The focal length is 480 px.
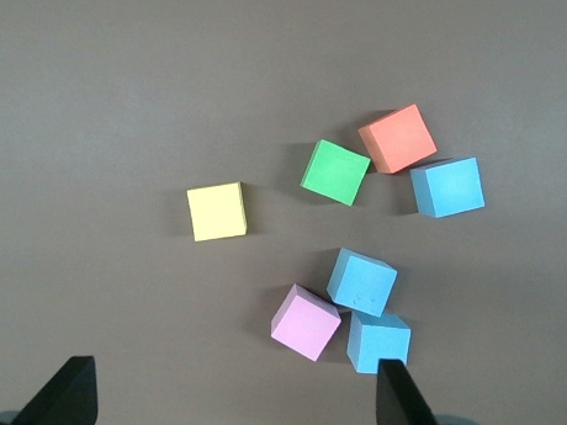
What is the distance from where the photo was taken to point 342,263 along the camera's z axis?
600 mm

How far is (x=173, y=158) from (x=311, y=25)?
244mm

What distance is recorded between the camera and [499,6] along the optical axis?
2.017ft

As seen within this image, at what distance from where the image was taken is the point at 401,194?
24.82 inches

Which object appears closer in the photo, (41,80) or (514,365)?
(41,80)

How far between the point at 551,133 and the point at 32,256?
0.697 m

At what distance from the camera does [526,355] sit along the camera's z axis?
66.0cm

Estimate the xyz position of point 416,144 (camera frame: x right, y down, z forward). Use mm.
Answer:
(155, -80, 565)

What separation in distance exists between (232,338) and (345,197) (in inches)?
9.51

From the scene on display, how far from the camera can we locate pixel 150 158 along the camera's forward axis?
1.987ft

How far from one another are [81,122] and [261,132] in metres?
0.230

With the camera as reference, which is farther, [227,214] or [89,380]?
[227,214]

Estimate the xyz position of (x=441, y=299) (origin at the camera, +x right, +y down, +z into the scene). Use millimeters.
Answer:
(211, 117, 646)

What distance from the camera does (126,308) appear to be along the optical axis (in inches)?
24.46

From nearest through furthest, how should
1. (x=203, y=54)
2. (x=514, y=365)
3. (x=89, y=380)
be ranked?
(x=89, y=380) → (x=203, y=54) → (x=514, y=365)

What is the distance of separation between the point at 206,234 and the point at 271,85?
208 millimetres

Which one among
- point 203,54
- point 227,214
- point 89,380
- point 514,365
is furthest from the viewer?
point 514,365

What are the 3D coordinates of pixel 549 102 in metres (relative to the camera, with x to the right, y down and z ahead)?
(0.346, -0.143, 0.630)

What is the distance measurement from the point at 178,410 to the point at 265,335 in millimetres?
156

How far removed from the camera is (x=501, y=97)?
0.626 m

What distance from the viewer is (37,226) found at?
0.605 meters

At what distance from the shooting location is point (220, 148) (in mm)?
610

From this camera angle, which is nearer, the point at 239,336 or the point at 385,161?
the point at 385,161
